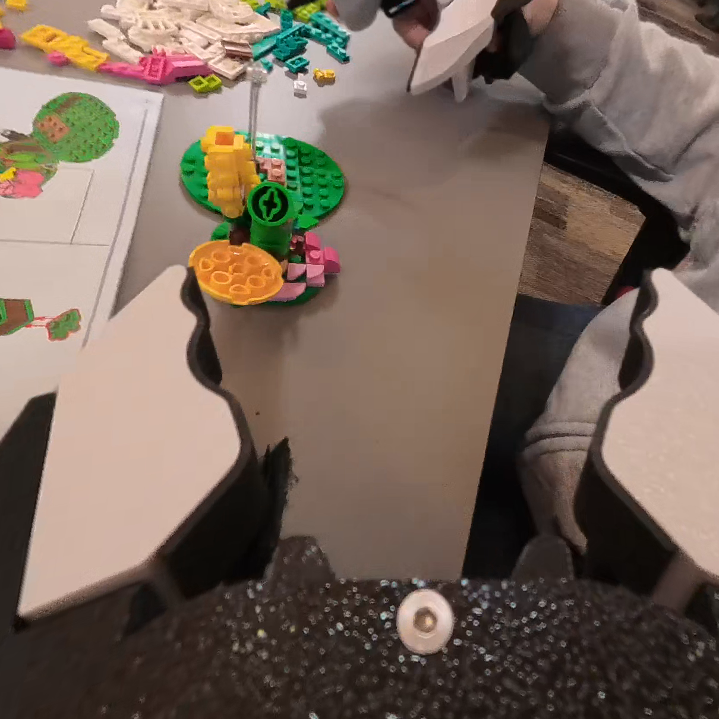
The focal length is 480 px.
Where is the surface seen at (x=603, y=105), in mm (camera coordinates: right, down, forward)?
(180, -187, 308)

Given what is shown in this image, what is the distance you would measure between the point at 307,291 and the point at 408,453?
0.269 feet

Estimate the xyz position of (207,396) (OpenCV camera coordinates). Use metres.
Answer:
(-0.024, 0.005, 0.086)

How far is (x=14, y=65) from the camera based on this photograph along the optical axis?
24.9 centimetres

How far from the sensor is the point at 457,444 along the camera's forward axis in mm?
197

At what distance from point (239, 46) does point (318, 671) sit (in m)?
0.329

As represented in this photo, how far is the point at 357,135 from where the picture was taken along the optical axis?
11.00 inches

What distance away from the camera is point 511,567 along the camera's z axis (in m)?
0.286

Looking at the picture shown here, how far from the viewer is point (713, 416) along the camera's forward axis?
0.073 metres

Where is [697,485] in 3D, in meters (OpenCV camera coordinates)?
(0.048, 0.017, 0.065)

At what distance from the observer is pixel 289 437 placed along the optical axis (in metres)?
0.186

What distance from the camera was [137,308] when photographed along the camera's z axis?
10.8 centimetres

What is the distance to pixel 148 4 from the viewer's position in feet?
0.958

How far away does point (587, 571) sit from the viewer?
209 mm

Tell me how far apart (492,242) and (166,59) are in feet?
0.692
